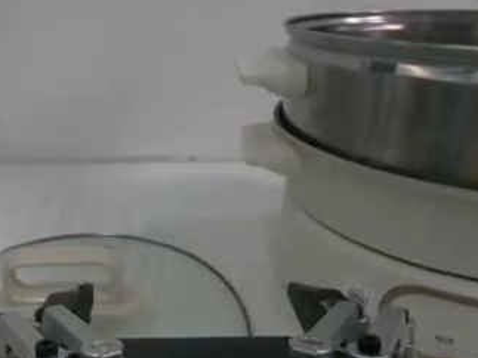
- Give your best guess for how wide the white handle located at <270, 70> is. (Unit: centimeters)
- 4.7 cm
- What's the distance from my viewpoint to the white handle located at <270, 70> (centimeters)?
- 33.9 cm
